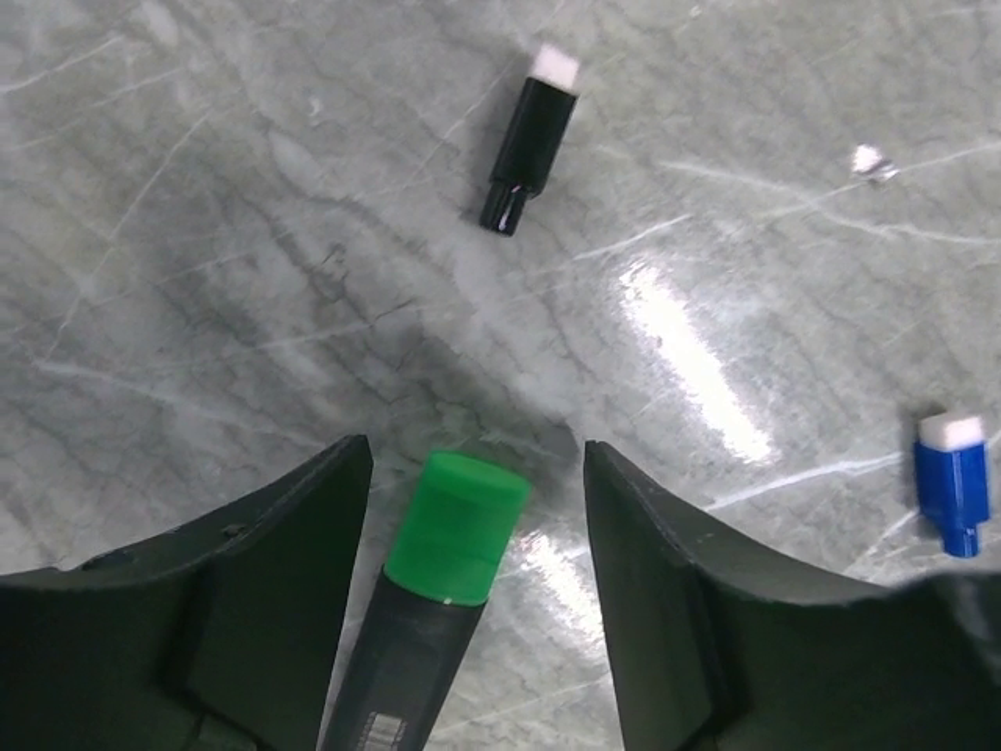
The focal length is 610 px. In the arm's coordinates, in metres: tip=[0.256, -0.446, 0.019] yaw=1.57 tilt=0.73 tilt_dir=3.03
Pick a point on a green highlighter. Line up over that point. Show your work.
Green highlighter: at (432, 587)
Going straight down, the gripper lands at: (474, 452)
Offset right in the picture ~ -0.010 m
Offset up in the picture ~ -0.027 m
Picture right, in the arm's axes = (cos(yaw), sin(yaw)) = (cos(1.57), sin(1.57)) = (0.001, 1.000)
Picture up, in the arm's axes = (-sin(yaw), cos(yaw)) = (-1.000, 0.001)
Move = offset right * picture right + offset up * picture up = -0.010 * (0.001, 1.000) + (-0.027) * (-1.000, 0.001) = (0.027, -0.010) m
Target = tip + move = (0.256, -0.446) + (0.027, -0.010) = (0.283, -0.456) m
Length of the move = sqrt(0.027**2 + (-0.010)**2) = 0.029 m
Already lined up (within 0.02 m)? 0.029 >= 0.02, so no
